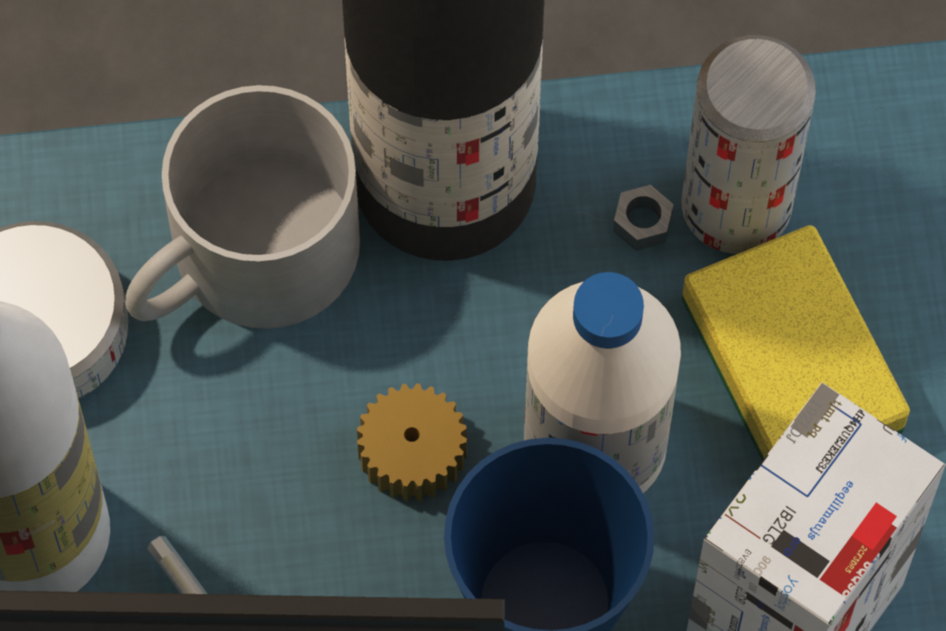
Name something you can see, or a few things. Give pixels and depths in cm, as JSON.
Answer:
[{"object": "cup", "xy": [550, 536], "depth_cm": 167.4}, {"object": "sponge", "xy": [788, 335], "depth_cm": 169.5}]

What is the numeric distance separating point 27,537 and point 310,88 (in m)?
0.982

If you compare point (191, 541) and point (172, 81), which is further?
point (172, 81)

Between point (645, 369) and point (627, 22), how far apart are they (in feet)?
3.286

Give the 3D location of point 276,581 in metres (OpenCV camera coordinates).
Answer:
(-0.091, 0.122, 1.676)

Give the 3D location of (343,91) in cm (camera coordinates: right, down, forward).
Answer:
(-9.0, -15.5, 252.7)

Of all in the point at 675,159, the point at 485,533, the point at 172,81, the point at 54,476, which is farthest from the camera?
the point at 172,81

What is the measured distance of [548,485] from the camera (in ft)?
5.353

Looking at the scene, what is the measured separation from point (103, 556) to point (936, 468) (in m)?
0.398

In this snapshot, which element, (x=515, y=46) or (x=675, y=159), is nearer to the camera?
(x=515, y=46)

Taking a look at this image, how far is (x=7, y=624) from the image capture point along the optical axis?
122.3cm

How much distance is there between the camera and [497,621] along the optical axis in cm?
121.2

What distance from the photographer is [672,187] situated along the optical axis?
1753mm

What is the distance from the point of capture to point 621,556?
1634 mm

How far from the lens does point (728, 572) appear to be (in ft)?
5.006

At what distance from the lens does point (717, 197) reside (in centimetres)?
168.3

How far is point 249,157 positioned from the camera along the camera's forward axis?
1747mm

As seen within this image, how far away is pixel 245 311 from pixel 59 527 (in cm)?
16.6
